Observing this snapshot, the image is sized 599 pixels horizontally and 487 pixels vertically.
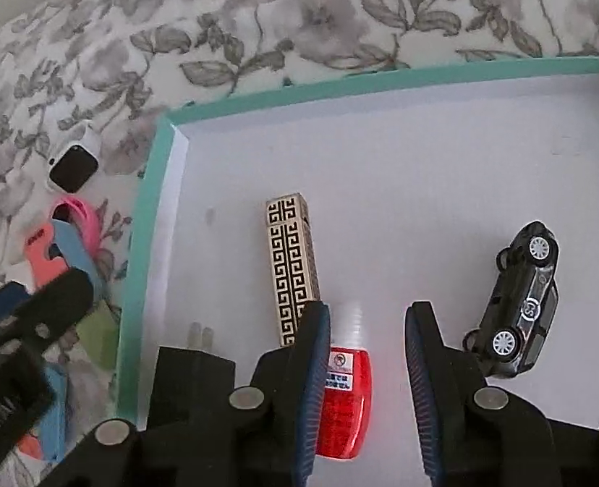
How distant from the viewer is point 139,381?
0.230 meters

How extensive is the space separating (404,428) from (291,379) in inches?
5.00

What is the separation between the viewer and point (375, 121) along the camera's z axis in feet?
0.817

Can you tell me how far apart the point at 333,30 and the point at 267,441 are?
28.3 centimetres

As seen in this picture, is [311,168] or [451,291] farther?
[311,168]

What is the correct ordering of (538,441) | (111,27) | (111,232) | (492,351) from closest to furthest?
(538,441)
(492,351)
(111,232)
(111,27)

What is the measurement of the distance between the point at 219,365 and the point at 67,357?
0.139 m

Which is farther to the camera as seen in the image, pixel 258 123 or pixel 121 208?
pixel 121 208

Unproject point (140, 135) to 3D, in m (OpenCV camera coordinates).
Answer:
(-0.121, -0.078, 0.314)

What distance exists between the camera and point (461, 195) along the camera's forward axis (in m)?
0.219

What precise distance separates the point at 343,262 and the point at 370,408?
0.249 ft

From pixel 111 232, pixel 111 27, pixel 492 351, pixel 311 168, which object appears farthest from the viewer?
pixel 111 27

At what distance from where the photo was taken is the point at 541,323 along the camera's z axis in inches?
6.49

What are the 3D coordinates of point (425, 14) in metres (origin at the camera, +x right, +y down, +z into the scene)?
(0.083, -0.155, 0.266)

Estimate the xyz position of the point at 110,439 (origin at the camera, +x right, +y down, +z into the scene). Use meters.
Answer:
(-0.036, 0.037, 0.072)

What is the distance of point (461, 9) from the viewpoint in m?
0.257

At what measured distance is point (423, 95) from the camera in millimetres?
236

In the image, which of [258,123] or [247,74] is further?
[247,74]

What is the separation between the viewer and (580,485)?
6.0cm

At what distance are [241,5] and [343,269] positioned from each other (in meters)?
0.245

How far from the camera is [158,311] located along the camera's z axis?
0.826ft

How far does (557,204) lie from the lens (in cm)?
20.0

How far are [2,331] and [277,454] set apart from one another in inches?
3.82
